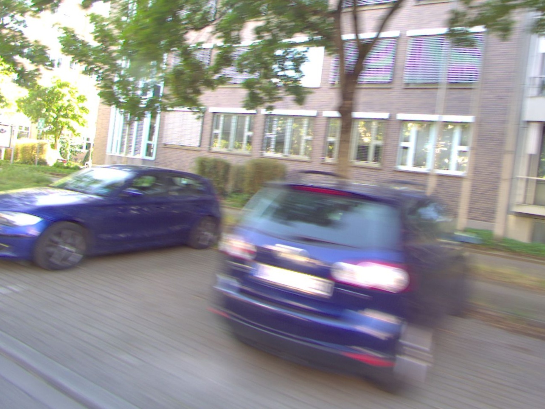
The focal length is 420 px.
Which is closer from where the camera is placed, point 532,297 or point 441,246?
point 441,246

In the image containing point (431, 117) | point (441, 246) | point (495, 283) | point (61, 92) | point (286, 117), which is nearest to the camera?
point (441, 246)

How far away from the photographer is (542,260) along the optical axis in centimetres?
985

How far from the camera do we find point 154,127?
29.3 metres

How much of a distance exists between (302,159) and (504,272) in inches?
554

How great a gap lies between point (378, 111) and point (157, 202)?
13.9 meters

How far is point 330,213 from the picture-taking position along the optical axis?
3.18m

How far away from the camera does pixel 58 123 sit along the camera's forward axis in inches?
1558

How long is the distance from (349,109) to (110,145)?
76.2 ft

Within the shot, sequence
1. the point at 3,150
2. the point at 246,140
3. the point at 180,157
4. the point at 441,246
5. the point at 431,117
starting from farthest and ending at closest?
the point at 3,150, the point at 180,157, the point at 246,140, the point at 431,117, the point at 441,246

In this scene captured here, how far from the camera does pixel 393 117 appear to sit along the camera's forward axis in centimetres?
1809

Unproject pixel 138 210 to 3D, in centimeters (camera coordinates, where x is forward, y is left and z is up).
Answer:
(664, 200, -7)

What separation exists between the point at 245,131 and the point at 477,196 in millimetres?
12553

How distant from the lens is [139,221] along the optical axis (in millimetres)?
6661

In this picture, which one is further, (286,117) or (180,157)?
(180,157)

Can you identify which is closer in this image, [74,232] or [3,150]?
[74,232]

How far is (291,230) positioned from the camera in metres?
3.19

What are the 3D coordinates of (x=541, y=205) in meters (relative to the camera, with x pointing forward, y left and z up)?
(14.76, -10.18, -0.04)

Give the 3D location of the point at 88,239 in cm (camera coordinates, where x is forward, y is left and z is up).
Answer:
(608, 248, -45)

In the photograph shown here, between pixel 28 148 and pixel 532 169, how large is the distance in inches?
1108

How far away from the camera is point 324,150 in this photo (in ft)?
66.0

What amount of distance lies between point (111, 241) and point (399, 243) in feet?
15.3

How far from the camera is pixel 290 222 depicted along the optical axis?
320cm
